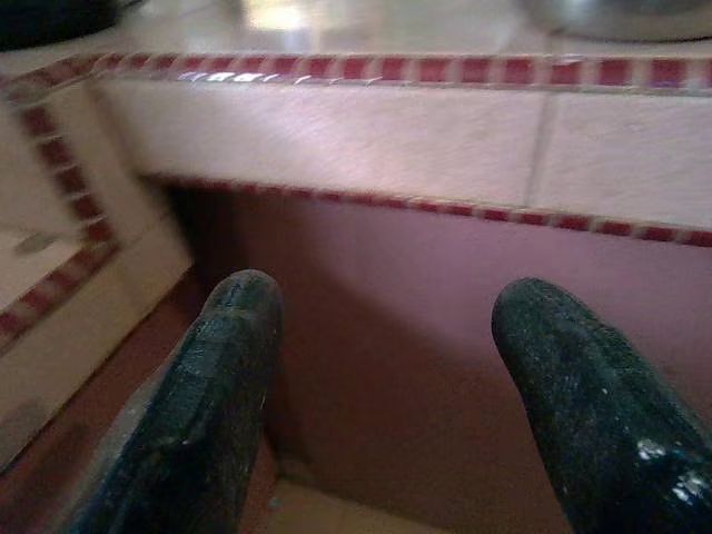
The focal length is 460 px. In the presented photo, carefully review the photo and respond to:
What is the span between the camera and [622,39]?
0.21 meters

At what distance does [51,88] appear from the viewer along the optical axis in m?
0.26

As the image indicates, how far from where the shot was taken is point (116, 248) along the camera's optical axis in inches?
12.40

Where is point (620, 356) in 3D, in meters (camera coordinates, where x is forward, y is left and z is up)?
(0.069, -0.040, -0.014)

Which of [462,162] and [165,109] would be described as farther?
[165,109]

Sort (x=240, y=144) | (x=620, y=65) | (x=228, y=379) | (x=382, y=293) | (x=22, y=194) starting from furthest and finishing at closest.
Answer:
(x=382, y=293), (x=22, y=194), (x=240, y=144), (x=620, y=65), (x=228, y=379)

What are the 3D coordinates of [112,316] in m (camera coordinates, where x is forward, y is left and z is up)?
(0.320, 0.176, -0.037)

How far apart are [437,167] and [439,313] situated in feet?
0.61

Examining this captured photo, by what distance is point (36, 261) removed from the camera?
302 mm

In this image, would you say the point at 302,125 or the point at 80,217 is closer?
the point at 302,125

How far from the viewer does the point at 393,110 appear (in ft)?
0.75

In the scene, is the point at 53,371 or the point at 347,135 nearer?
the point at 347,135

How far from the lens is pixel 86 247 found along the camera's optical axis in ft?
1.01

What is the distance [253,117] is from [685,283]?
29.7cm

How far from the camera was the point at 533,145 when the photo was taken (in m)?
0.22

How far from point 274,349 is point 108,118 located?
0.27 meters

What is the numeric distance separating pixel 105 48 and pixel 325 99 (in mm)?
176

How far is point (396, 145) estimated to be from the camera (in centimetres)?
24.1

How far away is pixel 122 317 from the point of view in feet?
1.08

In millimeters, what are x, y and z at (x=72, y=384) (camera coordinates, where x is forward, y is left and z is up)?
(298, 190, -80)

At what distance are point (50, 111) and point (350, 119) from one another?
0.582ft

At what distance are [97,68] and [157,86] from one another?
0.04m

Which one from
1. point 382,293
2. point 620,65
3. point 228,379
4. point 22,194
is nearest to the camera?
point 228,379
